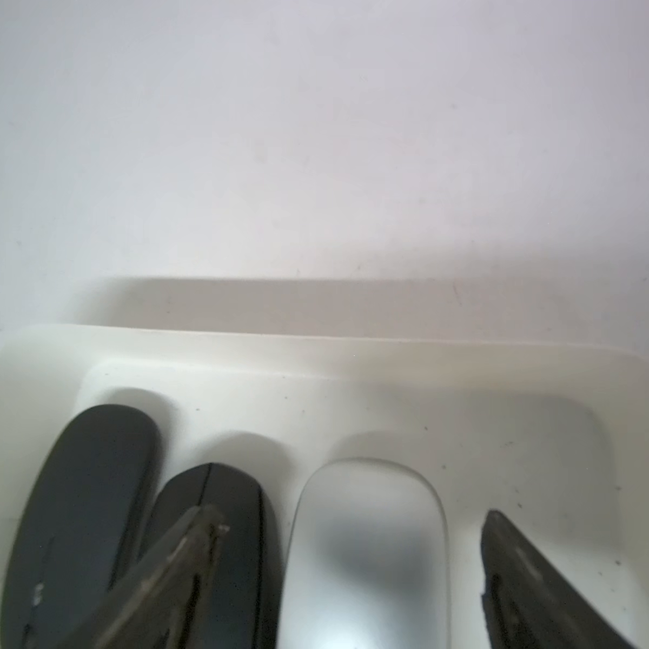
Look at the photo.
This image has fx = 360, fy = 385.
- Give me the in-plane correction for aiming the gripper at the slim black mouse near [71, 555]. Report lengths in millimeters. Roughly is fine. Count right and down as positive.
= (-112, 62)
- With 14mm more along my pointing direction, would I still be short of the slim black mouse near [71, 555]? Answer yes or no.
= yes
